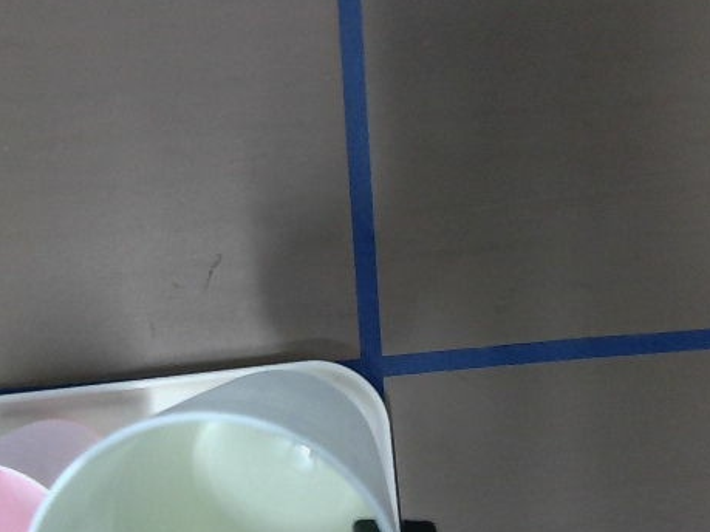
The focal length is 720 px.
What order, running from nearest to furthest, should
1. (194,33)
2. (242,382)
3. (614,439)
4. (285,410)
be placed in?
(285,410)
(242,382)
(194,33)
(614,439)

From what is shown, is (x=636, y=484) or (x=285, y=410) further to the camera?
(x=636, y=484)

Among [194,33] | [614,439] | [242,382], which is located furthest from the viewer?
[614,439]

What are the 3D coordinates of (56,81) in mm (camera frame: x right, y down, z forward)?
(-130, -80, 315)

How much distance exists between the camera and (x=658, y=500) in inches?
13.69

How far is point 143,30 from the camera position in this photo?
12.38 inches

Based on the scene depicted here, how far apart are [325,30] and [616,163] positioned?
143 mm

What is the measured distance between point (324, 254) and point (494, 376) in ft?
0.325

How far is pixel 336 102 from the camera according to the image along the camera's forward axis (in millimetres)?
321

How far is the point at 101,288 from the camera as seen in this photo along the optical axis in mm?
326

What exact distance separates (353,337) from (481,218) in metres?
0.080

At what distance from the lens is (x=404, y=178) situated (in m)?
0.326

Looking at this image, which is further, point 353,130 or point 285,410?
point 353,130

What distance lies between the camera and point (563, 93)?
1.066 feet

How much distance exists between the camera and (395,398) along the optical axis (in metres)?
0.337

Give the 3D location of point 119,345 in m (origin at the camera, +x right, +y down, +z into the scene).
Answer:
(-0.109, 0.037, 0.329)

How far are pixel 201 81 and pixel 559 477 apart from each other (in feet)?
0.816

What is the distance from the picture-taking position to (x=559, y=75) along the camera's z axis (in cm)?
32.4

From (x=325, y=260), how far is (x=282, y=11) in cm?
10.9

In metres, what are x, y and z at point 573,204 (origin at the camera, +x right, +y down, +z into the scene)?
(0.100, -0.028, 0.331)

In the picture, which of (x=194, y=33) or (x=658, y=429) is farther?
(x=658, y=429)

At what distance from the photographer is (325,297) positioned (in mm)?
330

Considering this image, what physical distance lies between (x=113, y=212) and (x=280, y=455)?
157 millimetres
